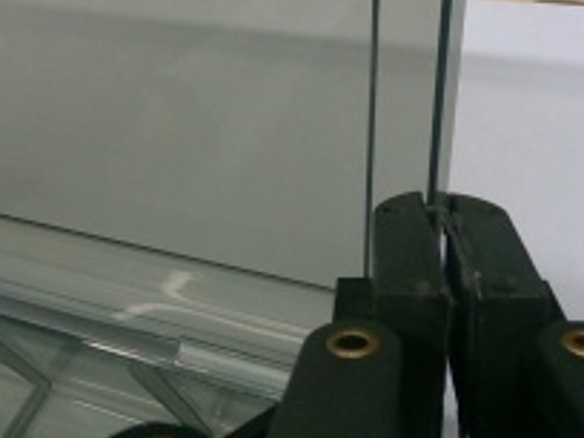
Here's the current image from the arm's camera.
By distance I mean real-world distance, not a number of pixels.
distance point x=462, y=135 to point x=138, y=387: 120 mm.
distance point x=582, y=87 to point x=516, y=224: 62 mm.
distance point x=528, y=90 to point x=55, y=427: 171 mm.
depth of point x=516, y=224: 171 mm.
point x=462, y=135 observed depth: 195 mm.
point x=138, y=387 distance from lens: 161 mm.
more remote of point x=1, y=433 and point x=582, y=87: Point x=582, y=87.
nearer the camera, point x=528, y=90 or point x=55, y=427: Point x=55, y=427.
